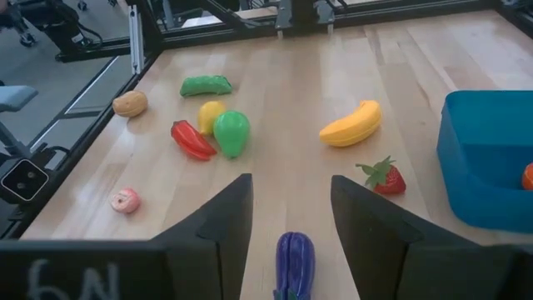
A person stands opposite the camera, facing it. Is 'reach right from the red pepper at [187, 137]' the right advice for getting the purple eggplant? No.
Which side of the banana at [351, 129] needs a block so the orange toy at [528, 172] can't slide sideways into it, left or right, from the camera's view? Right.
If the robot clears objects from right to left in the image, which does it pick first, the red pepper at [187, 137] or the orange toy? The orange toy.
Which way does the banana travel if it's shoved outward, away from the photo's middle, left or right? Right.
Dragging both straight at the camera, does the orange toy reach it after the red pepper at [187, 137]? No.
